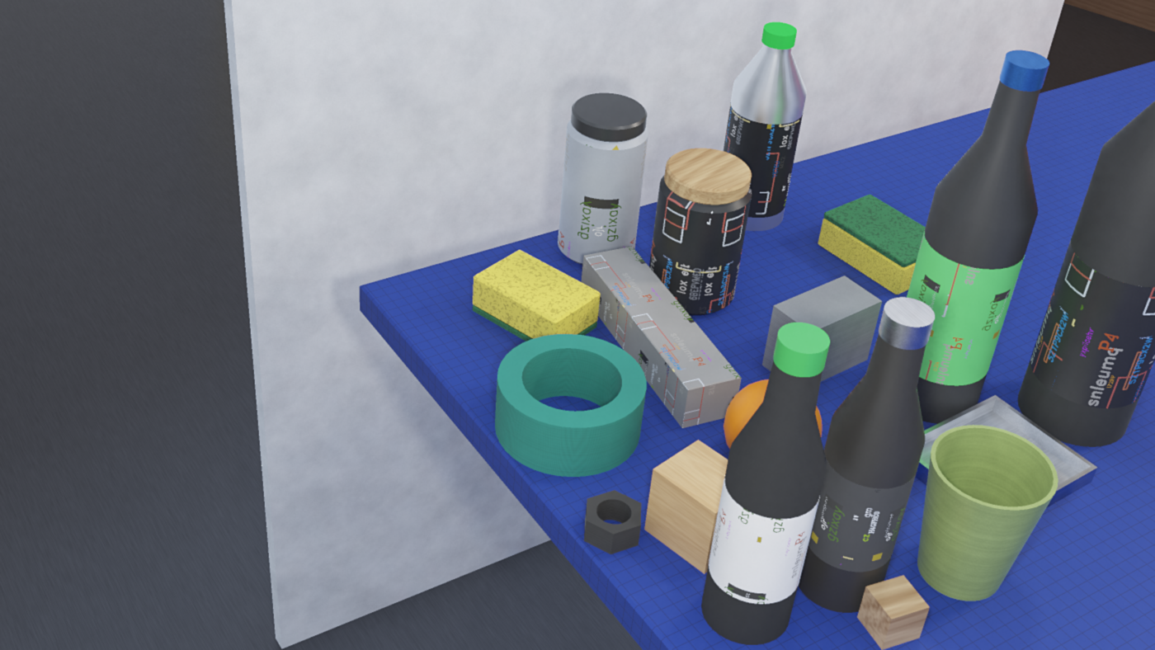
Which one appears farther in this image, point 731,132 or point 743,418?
point 731,132

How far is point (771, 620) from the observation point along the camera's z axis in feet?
2.967

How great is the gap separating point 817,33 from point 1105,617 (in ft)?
3.079

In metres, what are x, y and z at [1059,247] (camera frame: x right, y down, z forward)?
(0.467, -0.075, 1.347)

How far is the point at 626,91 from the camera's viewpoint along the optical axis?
158.7 centimetres

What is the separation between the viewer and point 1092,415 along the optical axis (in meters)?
1.087

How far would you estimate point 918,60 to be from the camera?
72.66 inches

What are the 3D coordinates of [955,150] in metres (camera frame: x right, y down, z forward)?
(0.405, -0.187, 1.490)

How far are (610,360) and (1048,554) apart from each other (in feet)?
1.151

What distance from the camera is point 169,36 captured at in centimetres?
316.3

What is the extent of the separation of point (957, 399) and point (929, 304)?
0.295 feet

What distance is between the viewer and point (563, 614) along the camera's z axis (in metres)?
1.863

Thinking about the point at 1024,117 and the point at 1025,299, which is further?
the point at 1025,299

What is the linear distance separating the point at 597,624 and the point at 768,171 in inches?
31.36

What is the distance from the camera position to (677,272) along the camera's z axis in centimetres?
118.1

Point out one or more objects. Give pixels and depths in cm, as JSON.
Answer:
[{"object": "bottle", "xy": [767, 123], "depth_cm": 126.0}, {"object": "cube", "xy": [893, 612], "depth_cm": 90.7}]

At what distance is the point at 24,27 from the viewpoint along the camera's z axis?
10.321ft

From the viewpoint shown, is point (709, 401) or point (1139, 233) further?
point (709, 401)
